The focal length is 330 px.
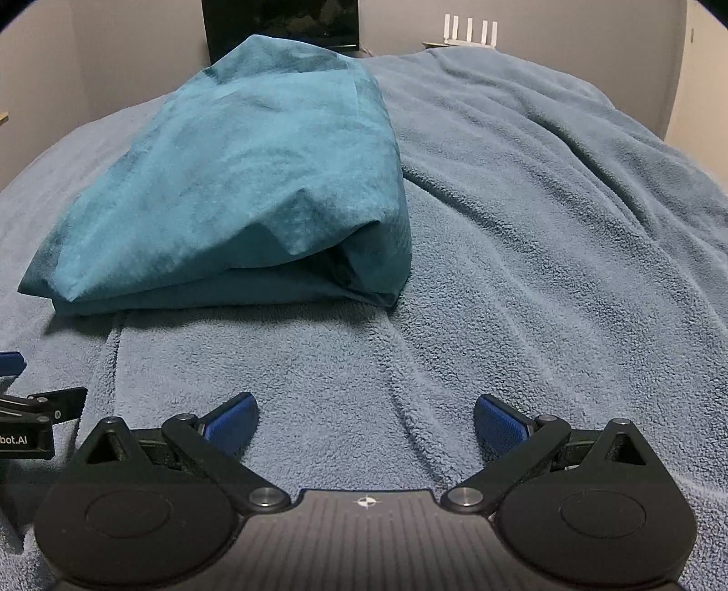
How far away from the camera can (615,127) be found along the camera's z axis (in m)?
0.33

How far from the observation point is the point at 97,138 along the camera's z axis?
0.51 meters

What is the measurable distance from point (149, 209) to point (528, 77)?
0.71 m

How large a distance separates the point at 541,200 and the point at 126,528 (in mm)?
297

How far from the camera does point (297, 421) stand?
149 mm

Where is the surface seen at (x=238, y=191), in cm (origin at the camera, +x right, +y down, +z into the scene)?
(-6.3, -6.4, 15.6)

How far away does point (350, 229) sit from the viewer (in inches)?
5.92

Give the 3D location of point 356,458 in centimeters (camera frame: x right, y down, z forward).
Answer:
(-0.2, 6.0, 13.5)

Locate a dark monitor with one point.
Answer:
(280, 22)

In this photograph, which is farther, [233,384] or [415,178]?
[415,178]

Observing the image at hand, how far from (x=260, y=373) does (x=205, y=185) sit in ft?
0.36

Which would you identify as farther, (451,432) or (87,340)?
(87,340)

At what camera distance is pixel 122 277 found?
160 mm

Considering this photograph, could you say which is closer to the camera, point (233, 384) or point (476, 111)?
point (233, 384)

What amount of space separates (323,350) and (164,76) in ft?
6.74

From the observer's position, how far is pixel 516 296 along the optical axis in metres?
0.18

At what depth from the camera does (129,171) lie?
197 mm

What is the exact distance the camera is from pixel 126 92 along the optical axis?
1.28 m
